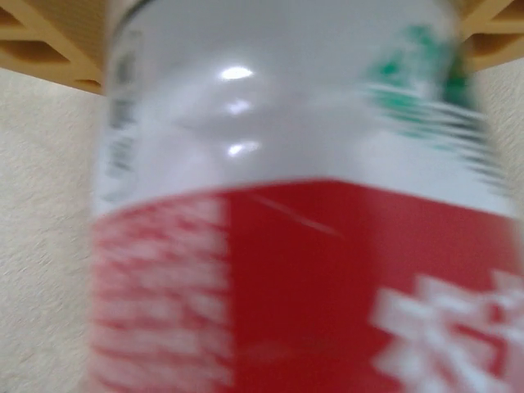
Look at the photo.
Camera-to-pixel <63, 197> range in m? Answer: Approx. 0.097 meters
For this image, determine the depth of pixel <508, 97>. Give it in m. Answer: Approx. 0.090 meters
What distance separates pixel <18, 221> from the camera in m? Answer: Approx. 0.097 meters
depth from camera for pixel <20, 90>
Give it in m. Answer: Approx. 0.105 meters
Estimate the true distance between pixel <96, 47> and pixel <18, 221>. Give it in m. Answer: Approx. 0.062 meters
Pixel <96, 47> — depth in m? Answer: Approx. 0.069 meters
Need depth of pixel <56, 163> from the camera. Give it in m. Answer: Approx. 0.099 meters
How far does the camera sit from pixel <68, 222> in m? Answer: Approx. 0.095 meters
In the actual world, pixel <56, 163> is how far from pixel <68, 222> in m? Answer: Approx. 0.020 meters
